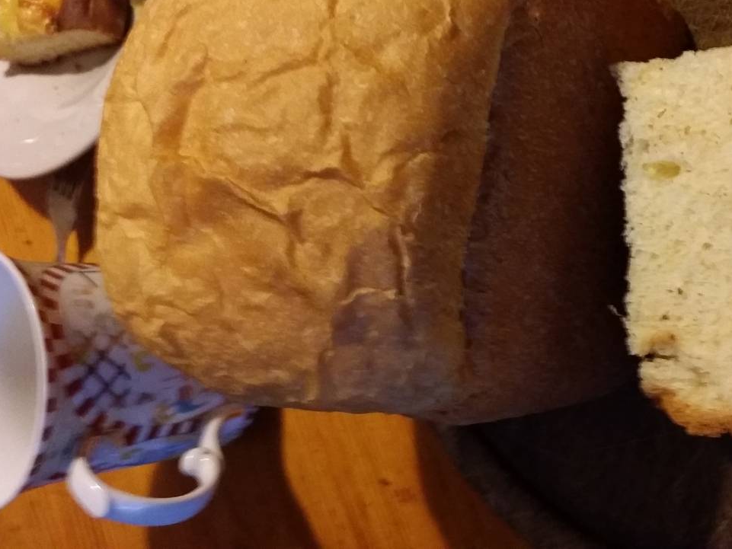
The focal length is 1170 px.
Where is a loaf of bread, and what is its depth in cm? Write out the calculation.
Pixel: (379, 169)
Endpoints: (101, 183), (618, 159)
Size in pixels = sqrt((618 - 101)^2 + (183 - 159)^2) = 518 px
Physical size ≈ 13.9 cm
Distance from the camera = focal length * physical size / size in pixels = 1170 * 13.9 / 518 = 31.4 cm
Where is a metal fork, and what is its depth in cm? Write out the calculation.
Pixel: (66, 200)
Endpoints: (54, 260), (76, 159)
Size in pixels = sqrt((76 - 54)^2 + (260 - 159)^2) = 103 px
Physical size ≈ 4.3 cm
Distance from the camera = focal length * physical size / size in pixels = 1170 * 4.3 / 103 = 48.8 cm
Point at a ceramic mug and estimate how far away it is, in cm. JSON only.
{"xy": [52, 393], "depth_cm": 35.9}
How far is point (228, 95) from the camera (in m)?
0.309
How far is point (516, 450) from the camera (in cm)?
40.3
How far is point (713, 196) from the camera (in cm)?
32.5
